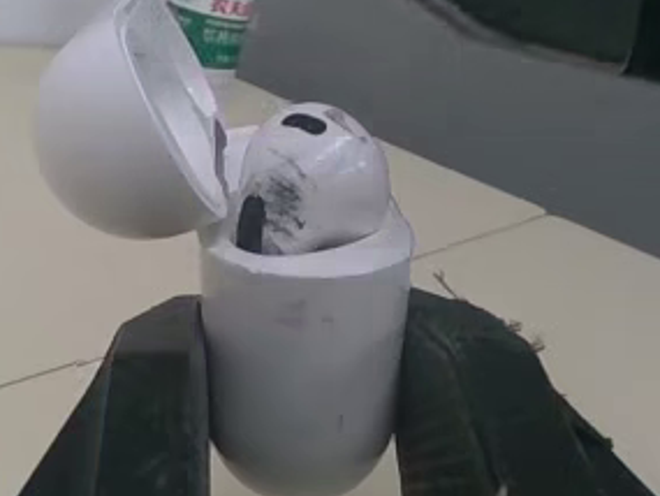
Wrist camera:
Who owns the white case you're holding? I can't tell from the photo who owns it.
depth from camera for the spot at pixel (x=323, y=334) ~7.9cm
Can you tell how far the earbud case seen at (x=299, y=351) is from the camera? ~7.9cm
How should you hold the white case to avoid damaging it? Grip its body gently but firmly, and avoid pulling on the open lid or its hinge.
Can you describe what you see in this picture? A dark gripper is holding an open white earbud case with a smudged white earbud inside, above a pale tiled surface with a gray panel and a green-and-white labeled object in the background.
